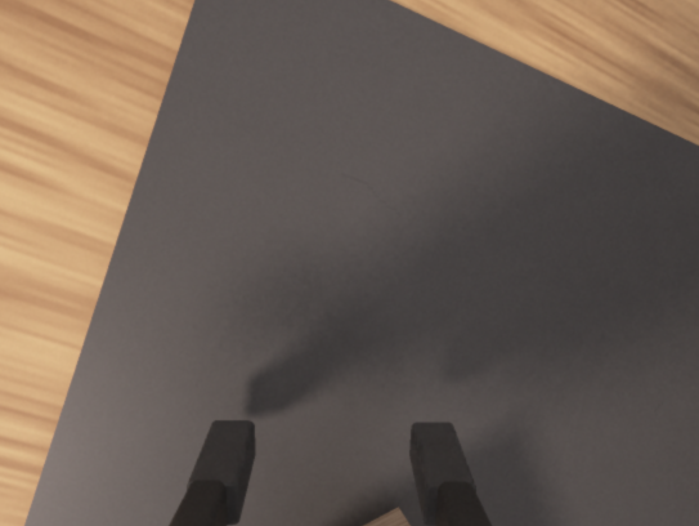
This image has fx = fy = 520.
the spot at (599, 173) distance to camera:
14cm.
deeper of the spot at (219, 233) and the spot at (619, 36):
The spot at (619, 36).
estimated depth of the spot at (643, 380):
15cm.
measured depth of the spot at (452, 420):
14cm.
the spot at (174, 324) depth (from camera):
12cm.
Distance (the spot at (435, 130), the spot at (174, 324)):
8cm.
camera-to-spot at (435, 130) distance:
13cm.
